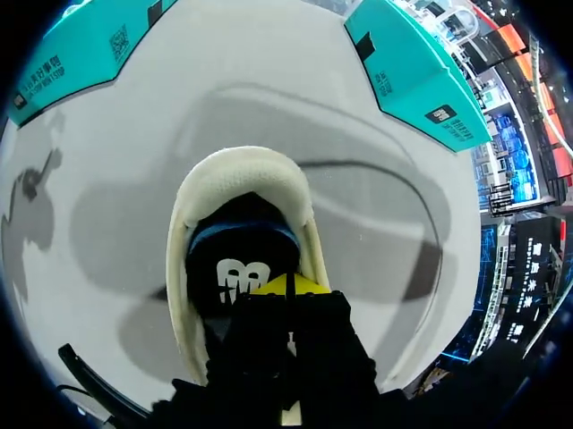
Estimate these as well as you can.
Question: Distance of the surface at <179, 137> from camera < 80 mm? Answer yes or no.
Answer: No.

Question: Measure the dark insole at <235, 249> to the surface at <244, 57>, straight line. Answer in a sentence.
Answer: That's roughly 240 mm.

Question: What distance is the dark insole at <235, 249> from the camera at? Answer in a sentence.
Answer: That's 87 mm.

